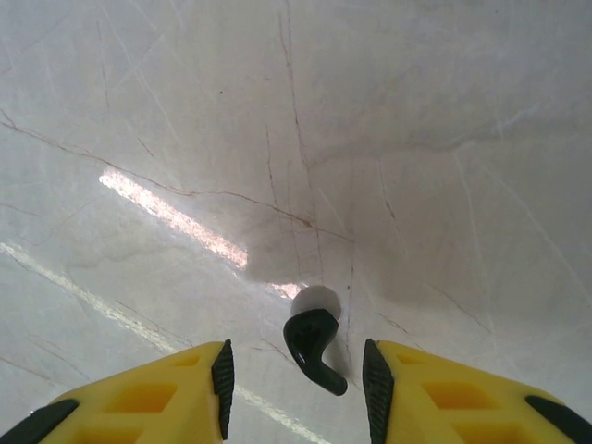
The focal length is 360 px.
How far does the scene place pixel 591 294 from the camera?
0.317 feet

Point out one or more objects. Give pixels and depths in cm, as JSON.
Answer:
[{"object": "marble bench", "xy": [277, 138], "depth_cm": 9.8}, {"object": "black earbud", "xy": [312, 340], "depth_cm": 10.7}]

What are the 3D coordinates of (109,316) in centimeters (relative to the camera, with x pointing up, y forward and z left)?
(-3.4, 13.1, 6.6)

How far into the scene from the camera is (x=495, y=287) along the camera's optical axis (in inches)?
3.97

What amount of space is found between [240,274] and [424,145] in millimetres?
65

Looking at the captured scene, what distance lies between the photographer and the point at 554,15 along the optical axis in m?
0.079

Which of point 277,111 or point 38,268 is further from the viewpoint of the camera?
point 38,268

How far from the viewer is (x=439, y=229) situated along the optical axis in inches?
3.88

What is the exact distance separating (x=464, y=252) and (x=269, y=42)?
0.249 feet

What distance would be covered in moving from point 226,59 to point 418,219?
0.218ft

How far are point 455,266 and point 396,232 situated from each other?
19 mm

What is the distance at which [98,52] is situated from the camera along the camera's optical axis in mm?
100

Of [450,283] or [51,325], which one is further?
[51,325]

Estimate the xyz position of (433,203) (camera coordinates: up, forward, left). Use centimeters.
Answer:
(0.5, 9.7, -3.8)

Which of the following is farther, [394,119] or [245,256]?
[245,256]

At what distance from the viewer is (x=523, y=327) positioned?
0.338 ft

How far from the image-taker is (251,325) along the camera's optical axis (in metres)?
0.120

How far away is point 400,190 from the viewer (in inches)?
3.82
